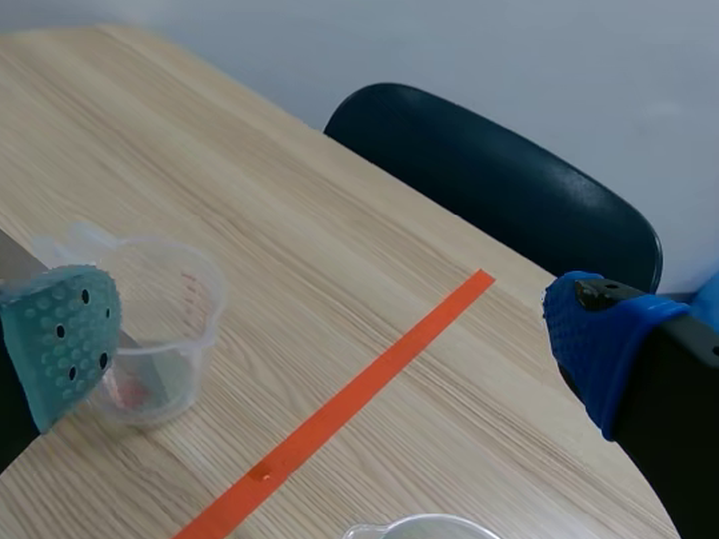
Depth reading at the point at x=287, y=26? [millimetres]
=> around 842 millimetres
Tell me the distance from the viewpoint to the point at x=594, y=87. [millimetres]
=> around 1091 millimetres
how far away is the point at x=612, y=15 from the camera in this shot
[millimetres]
=> around 984 millimetres
Along the viewing direction, how far away is the point at x=358, y=0? [millimetres]
=> around 846 millimetres
How far is the point at x=78, y=480 from me, looking through this camera? [millimetres]
=> around 295 millimetres
